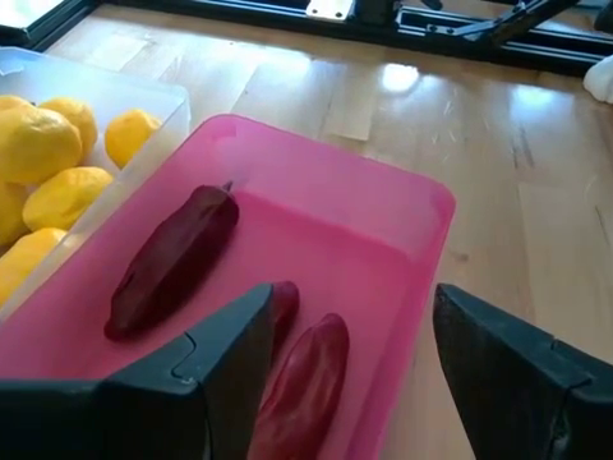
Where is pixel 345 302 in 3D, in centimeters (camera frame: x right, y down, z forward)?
(2.7, 5.0, 28.7)

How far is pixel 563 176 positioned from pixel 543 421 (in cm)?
38.3

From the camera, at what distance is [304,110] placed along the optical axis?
0.42m

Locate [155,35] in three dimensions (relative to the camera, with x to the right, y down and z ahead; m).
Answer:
(-0.183, -0.235, 0.501)

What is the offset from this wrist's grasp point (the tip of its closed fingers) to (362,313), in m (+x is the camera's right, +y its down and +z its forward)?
(0.027, 0.037, 0.173)

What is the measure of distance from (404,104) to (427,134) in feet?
0.17

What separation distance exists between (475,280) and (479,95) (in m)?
0.25

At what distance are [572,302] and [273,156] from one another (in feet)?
0.79

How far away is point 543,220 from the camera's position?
1.123 feet

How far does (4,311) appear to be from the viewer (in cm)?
20.3

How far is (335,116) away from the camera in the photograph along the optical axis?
1.366ft

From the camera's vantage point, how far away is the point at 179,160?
0.31 meters

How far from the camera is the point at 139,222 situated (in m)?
0.28

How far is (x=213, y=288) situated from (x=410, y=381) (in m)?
0.14

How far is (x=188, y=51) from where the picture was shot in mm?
482

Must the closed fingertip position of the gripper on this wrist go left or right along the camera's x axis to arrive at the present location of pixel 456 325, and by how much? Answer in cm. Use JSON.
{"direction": "right", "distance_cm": 2.1}

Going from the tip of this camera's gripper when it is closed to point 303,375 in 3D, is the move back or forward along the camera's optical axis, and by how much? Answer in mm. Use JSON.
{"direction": "forward", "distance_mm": 116}

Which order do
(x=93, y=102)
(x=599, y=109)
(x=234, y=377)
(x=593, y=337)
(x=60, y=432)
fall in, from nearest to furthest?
(x=60, y=432), (x=234, y=377), (x=593, y=337), (x=93, y=102), (x=599, y=109)

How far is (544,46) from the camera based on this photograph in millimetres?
500

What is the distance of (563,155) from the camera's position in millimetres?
396

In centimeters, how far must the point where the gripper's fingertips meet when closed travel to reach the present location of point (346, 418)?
15.8

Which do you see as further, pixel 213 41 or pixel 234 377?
pixel 213 41

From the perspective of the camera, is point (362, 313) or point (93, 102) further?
point (93, 102)

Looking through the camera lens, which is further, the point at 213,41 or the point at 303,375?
the point at 213,41

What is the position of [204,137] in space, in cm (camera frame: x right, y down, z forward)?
(-7.5, -6.9, 30.9)

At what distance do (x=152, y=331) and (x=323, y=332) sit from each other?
0.11 m

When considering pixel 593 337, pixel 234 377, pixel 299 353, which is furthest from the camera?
pixel 593 337
